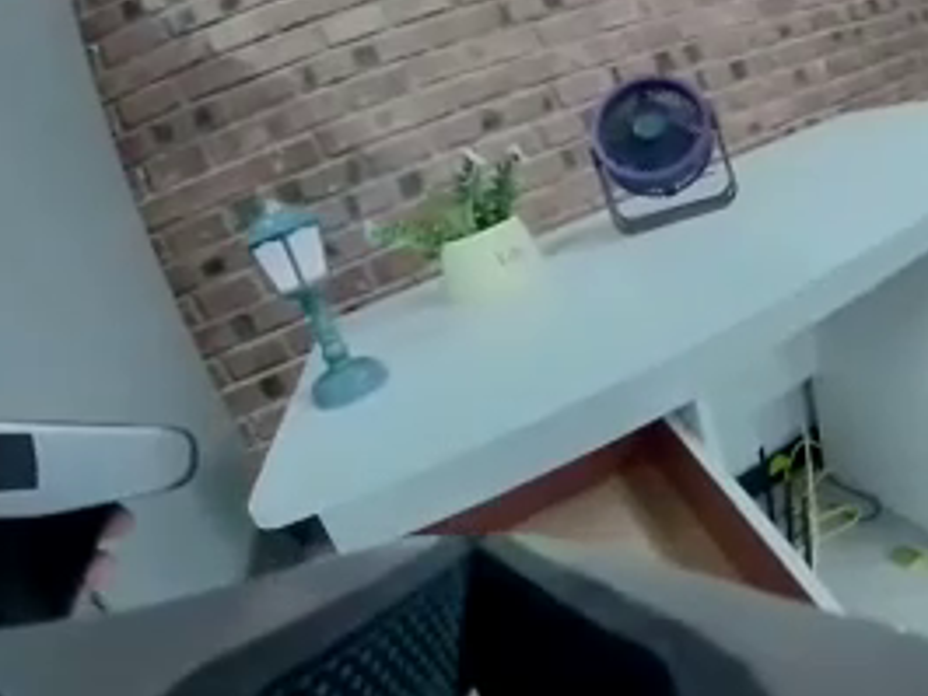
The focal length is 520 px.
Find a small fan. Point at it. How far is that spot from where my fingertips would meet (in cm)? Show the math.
Where the fingertips would meet: at (441, 526), depth ~ 10.7 cm
Small fan: at (656, 138), depth ~ 61.5 cm
Ahead = object depth - fingertip depth = 61.5 - 10.7 = 50.8 cm
Right of the fingertips ~ 23.1 cm
Down from the fingertips ~ -22.7 cm
Total distance = sqrt(ahead**2 + right**2 + down**2) = sqrt(50.8**2 + 23.1**2 + (-22.7)**2) = 60.2 cm
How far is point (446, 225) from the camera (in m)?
0.65
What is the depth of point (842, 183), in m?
0.54
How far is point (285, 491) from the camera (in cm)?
32.6
